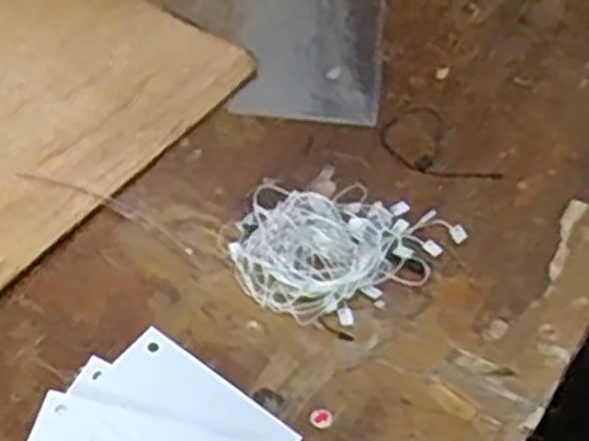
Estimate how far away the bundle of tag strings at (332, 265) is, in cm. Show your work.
Edges: (254, 188), (463, 243)
Real span ≈ 11.8 cm
Apparent span = √((463 - 254)² + (243 - 188)²) = 216 px
Focal length ≈ 890 px
Depth = focal length · real span / apparent span = 890 · 11.8 / 216 = 48.6 cm
